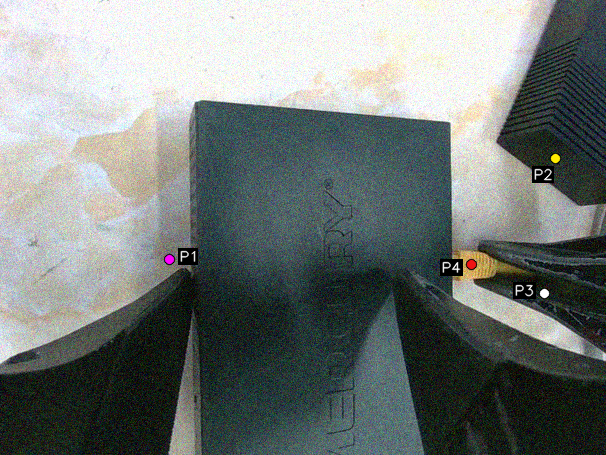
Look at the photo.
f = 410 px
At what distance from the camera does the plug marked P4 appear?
About 175 mm.

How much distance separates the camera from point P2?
Roughly 194 mm.

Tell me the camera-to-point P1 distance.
About 151 mm.

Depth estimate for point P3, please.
Roughly 162 mm from the viewpoint.

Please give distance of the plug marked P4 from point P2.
The distance is about 71 mm.

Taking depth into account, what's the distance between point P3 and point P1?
Around 146 mm, point to point.

